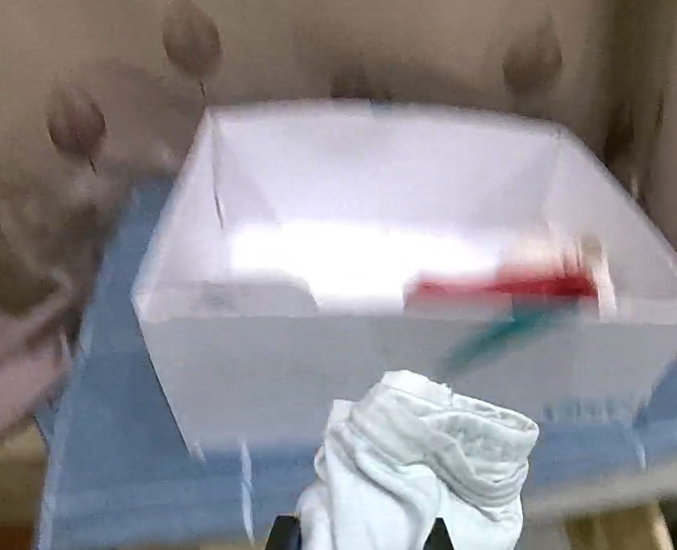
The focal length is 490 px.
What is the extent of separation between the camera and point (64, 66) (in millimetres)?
384

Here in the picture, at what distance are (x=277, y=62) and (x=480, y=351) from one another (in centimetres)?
31.8

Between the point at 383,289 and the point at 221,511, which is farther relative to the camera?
the point at 383,289

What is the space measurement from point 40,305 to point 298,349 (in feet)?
1.649

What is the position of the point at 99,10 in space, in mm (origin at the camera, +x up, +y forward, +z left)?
(243, 348, 201)

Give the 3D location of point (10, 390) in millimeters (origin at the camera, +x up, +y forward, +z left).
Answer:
(-121, 522, 424)

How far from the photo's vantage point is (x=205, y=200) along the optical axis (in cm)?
35.0

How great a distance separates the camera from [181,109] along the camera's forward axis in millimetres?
453

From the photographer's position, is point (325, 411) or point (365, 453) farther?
point (325, 411)

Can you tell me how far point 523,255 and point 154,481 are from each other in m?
0.282

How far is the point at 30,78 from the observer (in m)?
0.374

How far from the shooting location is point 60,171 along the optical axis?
1.512 feet

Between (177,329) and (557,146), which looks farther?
(557,146)

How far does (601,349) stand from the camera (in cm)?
22.7

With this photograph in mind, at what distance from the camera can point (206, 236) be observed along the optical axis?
34.8 centimetres

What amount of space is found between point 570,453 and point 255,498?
193 mm

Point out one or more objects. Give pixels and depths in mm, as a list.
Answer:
- leaf-patterned curtain (46, 46): 357 mm
- white box (415, 262): 405 mm

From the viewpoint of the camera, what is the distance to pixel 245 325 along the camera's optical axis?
0.204m
